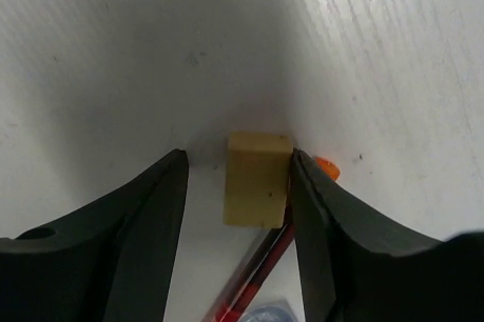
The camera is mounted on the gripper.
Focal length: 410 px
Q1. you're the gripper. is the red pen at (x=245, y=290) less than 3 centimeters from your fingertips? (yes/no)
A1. no

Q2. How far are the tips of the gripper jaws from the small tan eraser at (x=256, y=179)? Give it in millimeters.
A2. approximately 11 millimeters

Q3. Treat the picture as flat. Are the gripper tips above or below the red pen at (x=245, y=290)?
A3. above

